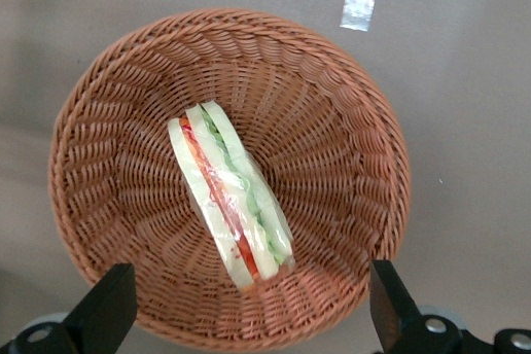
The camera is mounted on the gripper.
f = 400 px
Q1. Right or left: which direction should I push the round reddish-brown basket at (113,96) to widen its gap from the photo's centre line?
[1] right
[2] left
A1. 2

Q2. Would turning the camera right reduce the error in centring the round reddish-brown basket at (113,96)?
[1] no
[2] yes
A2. 1

